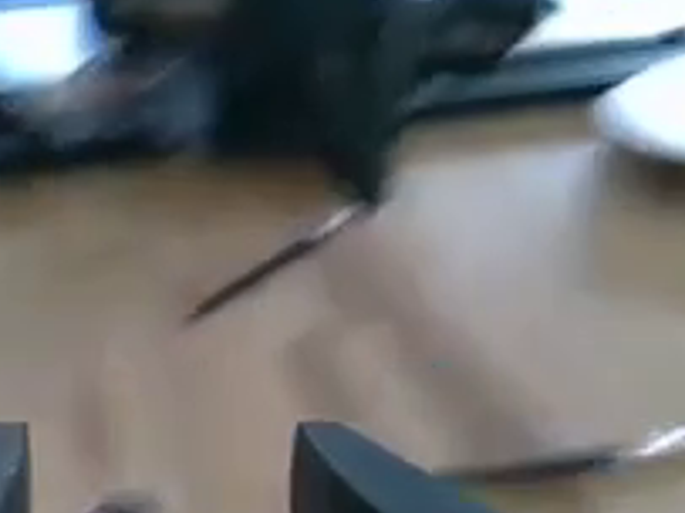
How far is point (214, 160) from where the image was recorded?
718 millimetres

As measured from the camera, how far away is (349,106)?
1.336ft

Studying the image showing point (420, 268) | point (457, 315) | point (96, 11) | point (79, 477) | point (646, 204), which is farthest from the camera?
point (646, 204)

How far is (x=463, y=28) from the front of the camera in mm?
466

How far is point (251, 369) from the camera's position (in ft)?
1.699

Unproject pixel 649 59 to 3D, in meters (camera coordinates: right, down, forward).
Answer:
(0.203, -0.136, 0.828)

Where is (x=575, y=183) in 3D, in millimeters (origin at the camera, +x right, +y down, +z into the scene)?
(129, -42, 686)

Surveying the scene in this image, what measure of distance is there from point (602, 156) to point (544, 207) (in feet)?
0.257

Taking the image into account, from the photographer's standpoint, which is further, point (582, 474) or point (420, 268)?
point (420, 268)

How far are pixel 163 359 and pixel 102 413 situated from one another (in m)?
0.049

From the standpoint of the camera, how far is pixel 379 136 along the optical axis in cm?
41.0

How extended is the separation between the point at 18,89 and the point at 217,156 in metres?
0.139

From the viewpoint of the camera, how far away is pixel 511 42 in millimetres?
477

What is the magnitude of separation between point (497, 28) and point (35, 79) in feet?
1.495

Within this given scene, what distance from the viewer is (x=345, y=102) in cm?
40.7

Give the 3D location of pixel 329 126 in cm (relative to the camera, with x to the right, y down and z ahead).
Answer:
(-0.7, -4.7, 40.4)

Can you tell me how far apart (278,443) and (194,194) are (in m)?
0.248

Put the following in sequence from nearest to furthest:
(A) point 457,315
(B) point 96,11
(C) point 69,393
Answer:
(B) point 96,11, (C) point 69,393, (A) point 457,315

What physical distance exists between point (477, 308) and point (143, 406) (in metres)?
0.176

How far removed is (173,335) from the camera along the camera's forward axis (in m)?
0.539

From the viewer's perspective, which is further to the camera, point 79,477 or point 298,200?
point 298,200

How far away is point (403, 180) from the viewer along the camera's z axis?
2.269 ft

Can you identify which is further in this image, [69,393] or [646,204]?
[646,204]
